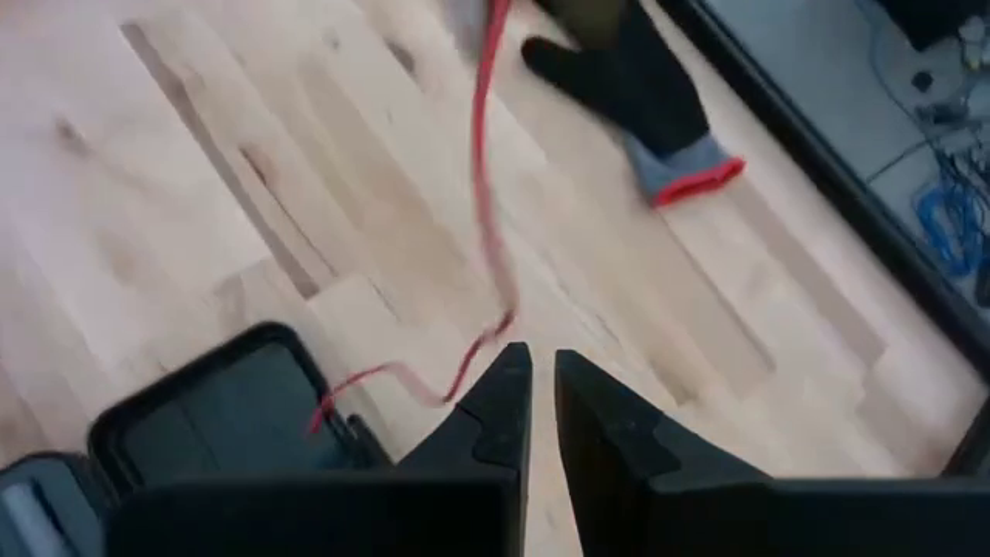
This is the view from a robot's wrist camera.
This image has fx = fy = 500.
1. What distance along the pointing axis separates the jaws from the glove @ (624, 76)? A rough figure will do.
28 cm
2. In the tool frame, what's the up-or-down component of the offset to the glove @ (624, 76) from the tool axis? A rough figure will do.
up 7 cm
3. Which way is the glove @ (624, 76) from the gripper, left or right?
right
